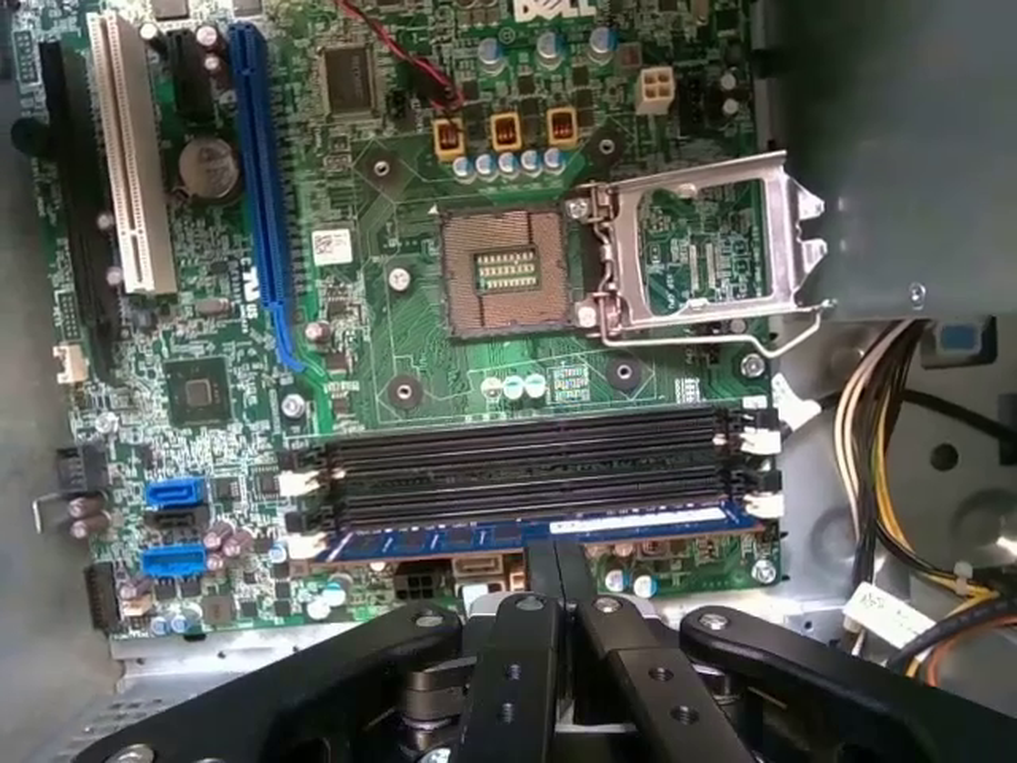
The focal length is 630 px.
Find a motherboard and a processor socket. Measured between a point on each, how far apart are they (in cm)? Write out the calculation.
Motherboard: pixel (399, 399), depth ≈ 21.4 cm
Processor socket: pixel (501, 271), depth ≈ 20.9 cm
Gap in the image plane ≈ 5.5 cm
Depth gap = 21.4 − 20.9 = 0.5 cm
Straight-line distance = √(gap in the image plane² + depth gap²) = √(5.5² + 0.5²) = 5.5 cm
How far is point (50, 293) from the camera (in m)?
0.213
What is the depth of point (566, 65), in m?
0.202
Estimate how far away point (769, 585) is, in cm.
21.8
